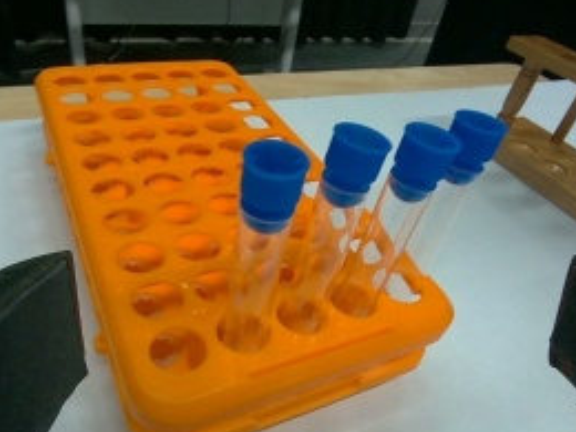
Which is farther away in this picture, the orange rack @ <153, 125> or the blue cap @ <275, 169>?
the orange rack
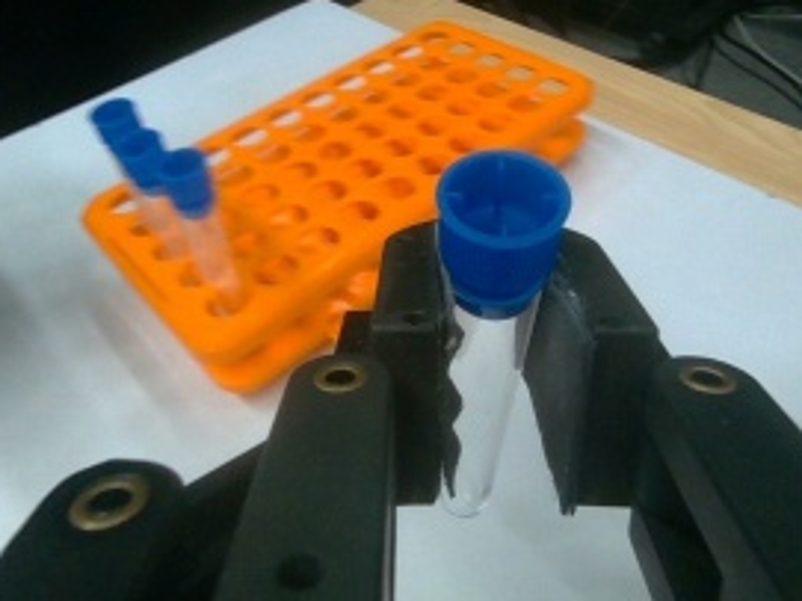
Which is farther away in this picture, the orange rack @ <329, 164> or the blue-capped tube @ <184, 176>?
the orange rack
